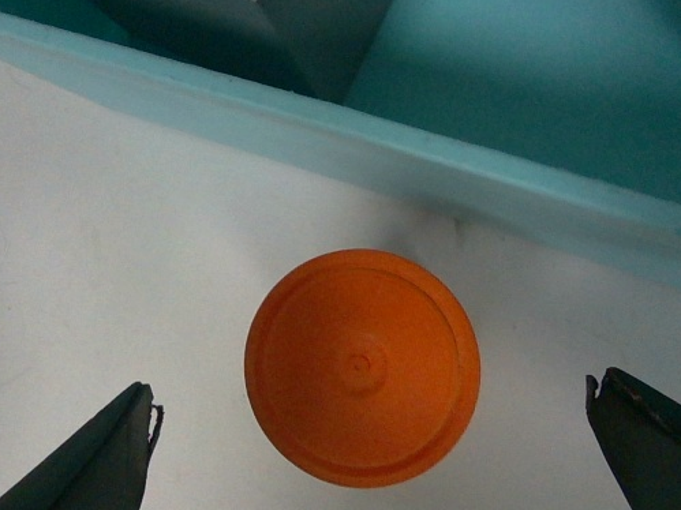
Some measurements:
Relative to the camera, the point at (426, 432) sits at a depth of 0.104 m.
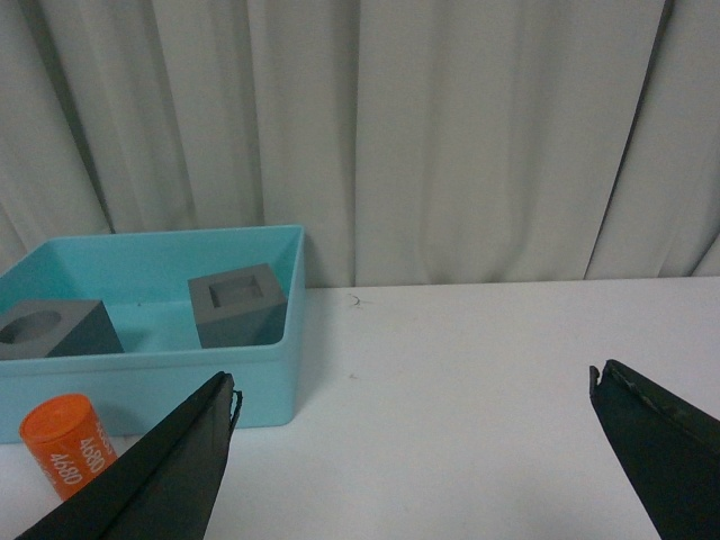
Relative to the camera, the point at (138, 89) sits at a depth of 0.480 m.
